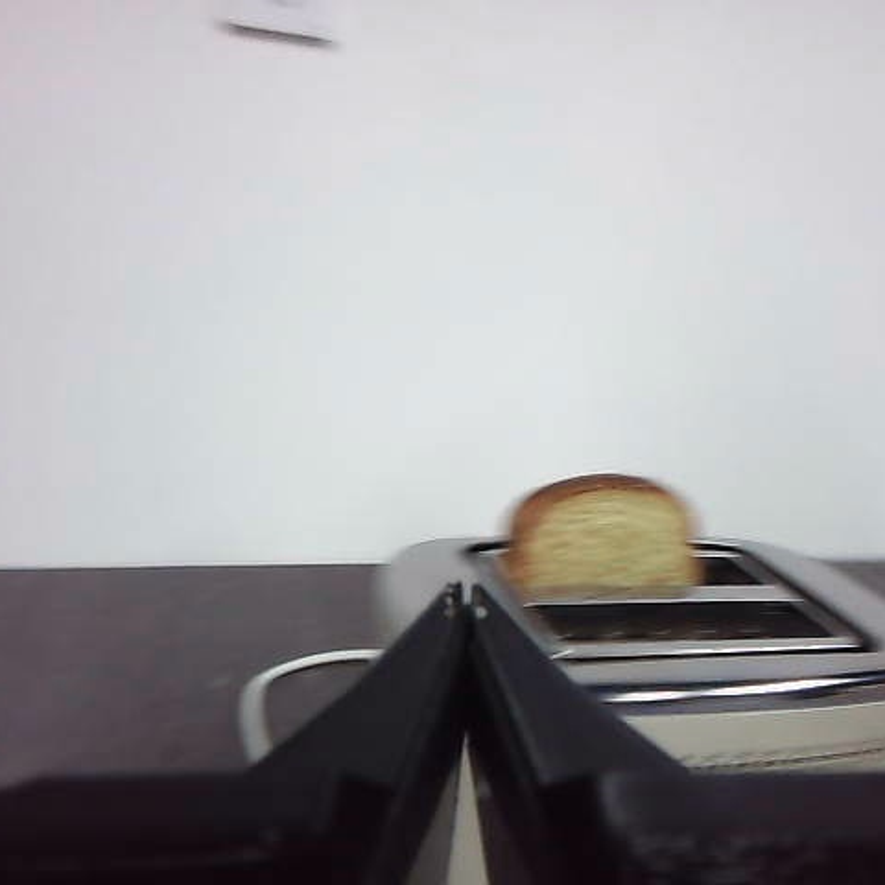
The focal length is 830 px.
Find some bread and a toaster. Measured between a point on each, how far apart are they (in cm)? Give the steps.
Bread: at (603, 533), depth ≈ 41.4 cm
Toaster: at (767, 668), depth ≈ 34.3 cm
Gap in the image plane ≈ 7.2 cm
Depth gap = 41.4 - 34.3 = 7.1 cm
Distance = √(gap in the image plane² + depth gap²) = √(7.2² + 7.1²) = 10.1 cm
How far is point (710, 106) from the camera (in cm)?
78.0
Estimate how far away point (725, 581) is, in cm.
43.3
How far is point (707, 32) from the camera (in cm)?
75.9
